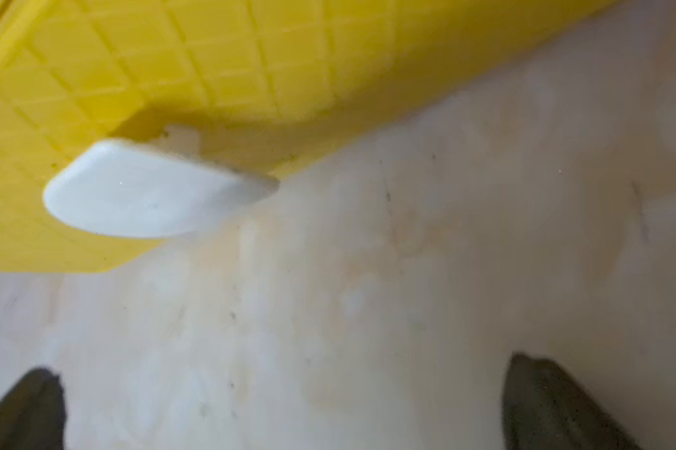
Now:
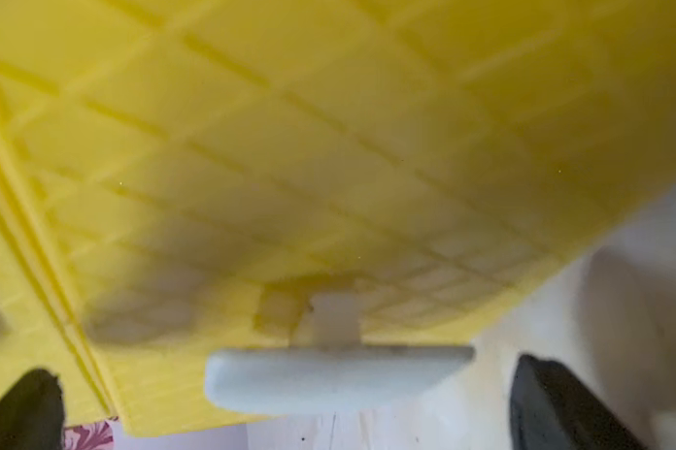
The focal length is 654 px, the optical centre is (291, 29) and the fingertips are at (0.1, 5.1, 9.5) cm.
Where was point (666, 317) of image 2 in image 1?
[396, 187]
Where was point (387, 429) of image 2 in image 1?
[85, 304]
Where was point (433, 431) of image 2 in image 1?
[145, 296]
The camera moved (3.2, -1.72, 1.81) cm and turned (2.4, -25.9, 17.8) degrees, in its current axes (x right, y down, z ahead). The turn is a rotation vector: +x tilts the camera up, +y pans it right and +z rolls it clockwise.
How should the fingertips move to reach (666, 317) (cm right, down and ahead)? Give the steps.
In image 1: (396, 187)
Lens distortion: small
Without the rotation = (396, 187) rotated by (-2.4, 25.9, -17.8) degrees = (812, 153)
Disparity in y = 153 − 317 = -164 px
Pixels from centre = 153 − 29 = 124 px
Depth = (focal length × move down − pixels from centre × move ahead) ÷ disparity = (654 × (-1.72) − 124 × 1.81) ÷ (-164) = (-1124.88 − 224.44) ÷ (-164) = -1349.32 ÷ (-164) = 8.2 cm
Right of the camera ≈ 4.7 cm
Down from the camera ≈ 3.4 cm
From the fingertips = (right, down, depth) − fingertips = (4.7, 3.4, 8.2) − (0.1, 5.1, 9.5) = (4.6, -1.7, -1.3) cm
Between the fingers? no
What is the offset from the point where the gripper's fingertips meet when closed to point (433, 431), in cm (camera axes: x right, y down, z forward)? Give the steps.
In image 1: (145, 296)
Lens distortion: small, but non-square pixels can throw off triangulation
Depth ≈ 16.2 cm
Right of the camera ≈ 3.5 cm
Down from the camera ≈ 9.3 cm
From the fingertips = (right, down, depth) − fingertips = (3.5, 9.3, 16.2) − (0.1, 5.1, 9.5) = (3.4, 4.2, 6.7) cm
Between the fingers? no
